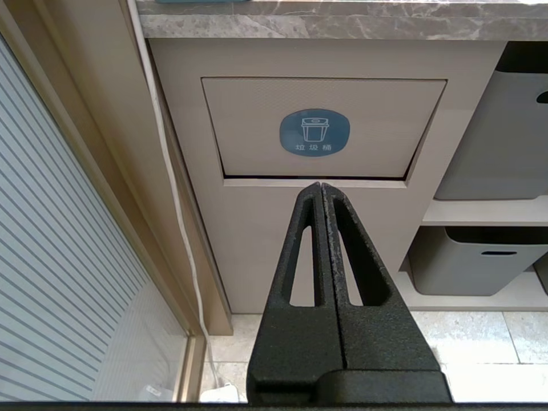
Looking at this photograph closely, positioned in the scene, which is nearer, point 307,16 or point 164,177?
point 307,16

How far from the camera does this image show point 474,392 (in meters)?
0.916

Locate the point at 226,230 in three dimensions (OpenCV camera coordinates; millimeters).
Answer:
(-92, 49, 732)

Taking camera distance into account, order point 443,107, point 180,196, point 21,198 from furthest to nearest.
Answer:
1. point 180,196
2. point 443,107
3. point 21,198

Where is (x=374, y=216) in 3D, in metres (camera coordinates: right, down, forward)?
(0.184, 0.019, 0.676)

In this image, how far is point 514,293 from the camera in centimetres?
104.0

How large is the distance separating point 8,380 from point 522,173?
0.788 meters

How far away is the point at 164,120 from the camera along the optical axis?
494 mm

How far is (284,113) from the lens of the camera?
1.664 feet

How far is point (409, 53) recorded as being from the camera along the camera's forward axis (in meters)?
0.421

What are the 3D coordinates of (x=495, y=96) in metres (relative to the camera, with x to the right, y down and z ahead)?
(0.314, -0.155, 0.516)

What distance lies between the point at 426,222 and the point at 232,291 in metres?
0.505

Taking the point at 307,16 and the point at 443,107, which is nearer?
the point at 307,16

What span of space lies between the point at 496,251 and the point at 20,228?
34.51 inches

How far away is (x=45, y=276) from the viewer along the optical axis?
15.60 inches

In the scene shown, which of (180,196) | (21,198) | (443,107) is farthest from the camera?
(180,196)

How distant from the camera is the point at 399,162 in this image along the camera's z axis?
0.586 meters

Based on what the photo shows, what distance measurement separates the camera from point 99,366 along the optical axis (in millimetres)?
506

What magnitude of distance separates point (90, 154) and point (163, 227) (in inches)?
8.96

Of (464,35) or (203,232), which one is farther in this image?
(203,232)

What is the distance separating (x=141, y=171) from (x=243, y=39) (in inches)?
9.27

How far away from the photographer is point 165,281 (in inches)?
27.96

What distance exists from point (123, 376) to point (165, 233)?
0.233m
